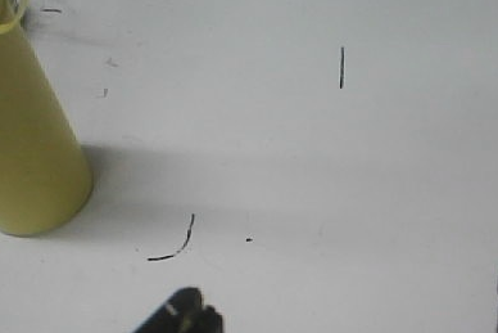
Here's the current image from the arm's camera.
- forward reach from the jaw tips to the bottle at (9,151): 0.18 m
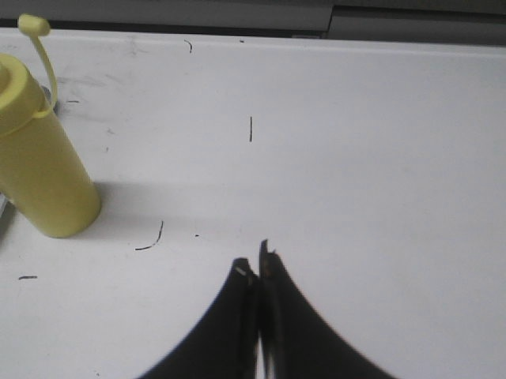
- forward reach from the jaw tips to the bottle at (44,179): 0.17 m
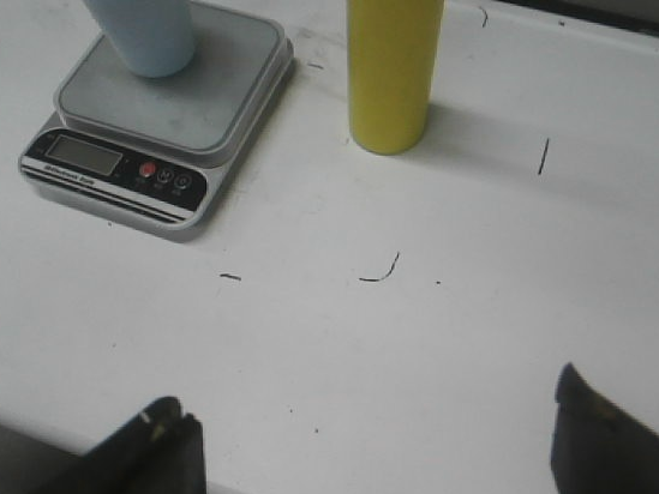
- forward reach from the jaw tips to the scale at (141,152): 0.35 m
